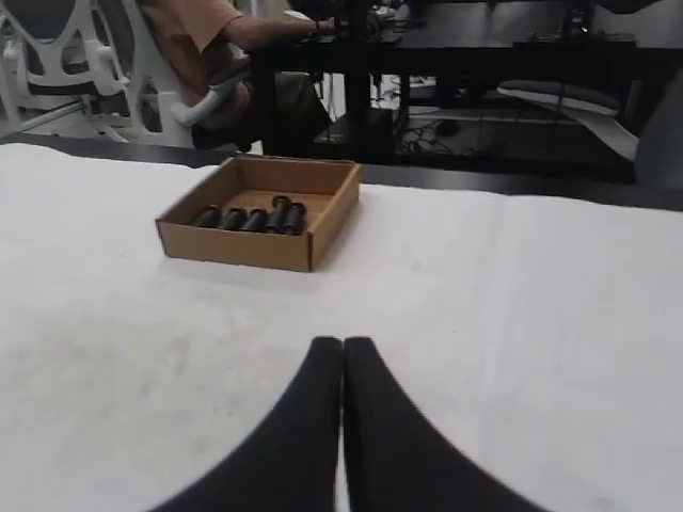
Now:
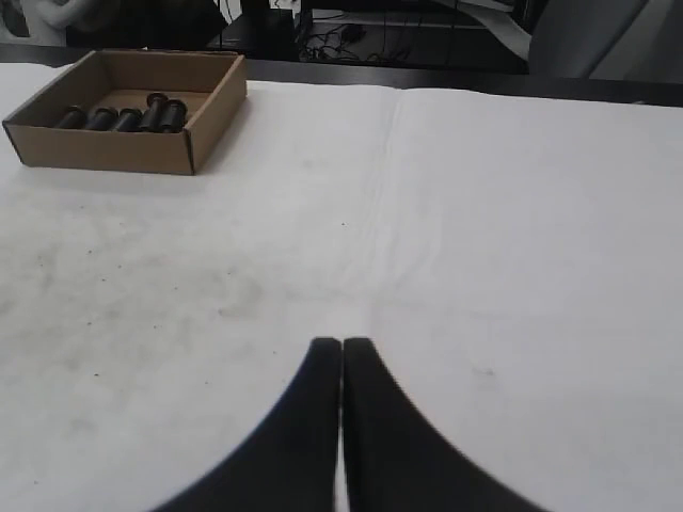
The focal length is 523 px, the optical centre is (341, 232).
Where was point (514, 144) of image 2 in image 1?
[628, 257]
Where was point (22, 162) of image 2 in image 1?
[166, 254]
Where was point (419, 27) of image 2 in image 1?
[516, 123]
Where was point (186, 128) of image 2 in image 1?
[309, 231]
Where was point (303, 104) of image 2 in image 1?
[410, 207]
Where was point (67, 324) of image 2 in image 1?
[198, 409]
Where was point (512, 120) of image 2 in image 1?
[624, 231]
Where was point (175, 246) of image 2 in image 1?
[293, 341]
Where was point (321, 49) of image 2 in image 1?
[416, 142]
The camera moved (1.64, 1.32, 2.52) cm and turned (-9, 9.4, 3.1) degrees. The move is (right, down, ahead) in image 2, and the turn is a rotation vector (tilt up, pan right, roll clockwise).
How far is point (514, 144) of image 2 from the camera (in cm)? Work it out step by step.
In image 1: (628, 257)
Lens distortion: small
With the camera's turn undone = (628, 257) rotated by (9, -9.4, -3.1) degrees = (525, 163)
Shift in y = 163 − 144 = 19 px
Pixels from centre = 163 − 232 = -69 px
Depth = (focal length × move down − pixels from centre × move ahead) ÷ shift = (523 × 1.32 − (-69) × 2.52) ÷ 19 = (690.36 − (-173.88)) ÷ 19 = 864.24 ÷ 19 = 45.5 cm
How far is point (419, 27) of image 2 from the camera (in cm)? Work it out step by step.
In image 1: (516, 123)
Lens distortion: small
With the camera's turn undone = (516, 123) rotated by (9, -9.4, -3.1) degrees = (422, 33)
Shift in y = 33 − 27 = 6 px, too small to triangulate
Estimated depth ≈ 257.1 cm
